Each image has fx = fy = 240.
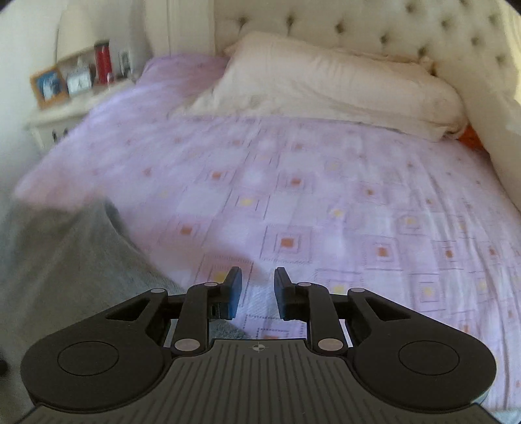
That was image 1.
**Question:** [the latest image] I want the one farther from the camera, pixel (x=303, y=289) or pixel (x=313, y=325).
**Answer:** Pixel (x=303, y=289)

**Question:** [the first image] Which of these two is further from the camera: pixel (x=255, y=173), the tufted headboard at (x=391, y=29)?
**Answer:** The tufted headboard at (x=391, y=29)

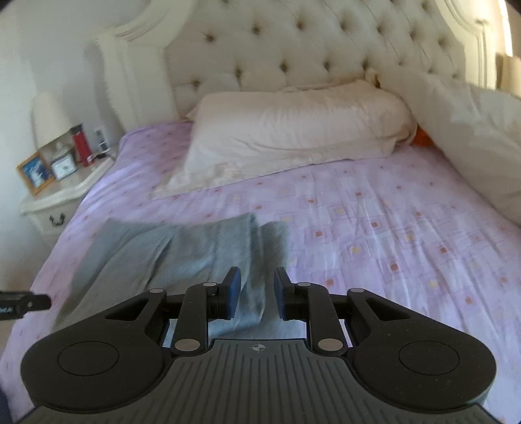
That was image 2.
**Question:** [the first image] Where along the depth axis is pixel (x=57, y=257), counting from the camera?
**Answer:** 14.1 cm

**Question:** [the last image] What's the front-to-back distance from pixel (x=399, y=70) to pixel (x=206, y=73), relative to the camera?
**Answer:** 29.6 cm

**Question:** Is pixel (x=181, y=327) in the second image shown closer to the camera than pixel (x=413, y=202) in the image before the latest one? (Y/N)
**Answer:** Y

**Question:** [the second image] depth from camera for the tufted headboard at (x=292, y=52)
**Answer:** 72.7 cm

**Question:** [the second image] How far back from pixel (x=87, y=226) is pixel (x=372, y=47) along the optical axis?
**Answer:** 26.8 cm

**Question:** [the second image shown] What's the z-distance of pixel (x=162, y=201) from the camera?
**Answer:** 44.9 cm

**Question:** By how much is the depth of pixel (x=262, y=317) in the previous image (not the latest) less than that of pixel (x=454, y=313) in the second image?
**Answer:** 4.8 cm

